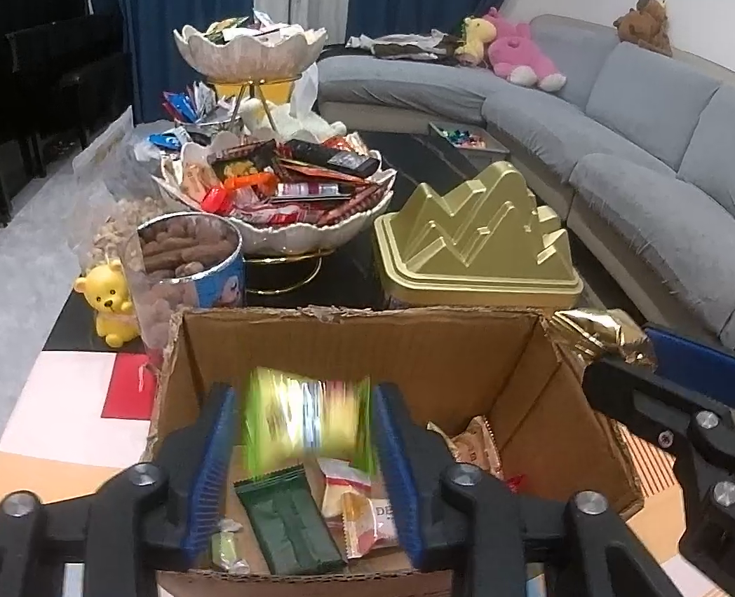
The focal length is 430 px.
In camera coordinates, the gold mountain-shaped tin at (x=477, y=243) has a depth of 37 centimeters.
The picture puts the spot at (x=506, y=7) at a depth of 227 centimeters.
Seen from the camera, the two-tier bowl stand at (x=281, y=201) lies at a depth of 44 centimeters.
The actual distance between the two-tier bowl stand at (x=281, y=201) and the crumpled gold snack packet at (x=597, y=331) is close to 37 centimeters.
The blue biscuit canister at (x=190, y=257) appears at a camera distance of 34 centimeters.
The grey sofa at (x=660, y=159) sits 140 centimeters from the camera.
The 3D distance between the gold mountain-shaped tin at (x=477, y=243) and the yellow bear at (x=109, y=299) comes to 35 centimeters.
